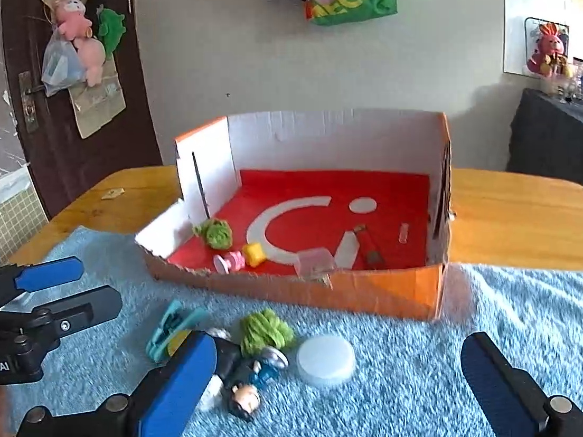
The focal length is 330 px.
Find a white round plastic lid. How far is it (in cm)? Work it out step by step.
Location: (326, 357)
Edge pixels: (298, 364), (355, 357)
Size in pixels = sqrt((355 - 298)**2 + (364 - 357)**2) = 57 px
Physical size ~ 3.7 cm
Distance = focal length * physical size / size in pixels = 330 * 3.7 / 57 = 21.4 cm
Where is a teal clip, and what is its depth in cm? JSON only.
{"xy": [173, 321], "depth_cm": 23.8}
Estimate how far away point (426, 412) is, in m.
0.17
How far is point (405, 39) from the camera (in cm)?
106.4
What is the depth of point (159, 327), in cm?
22.9
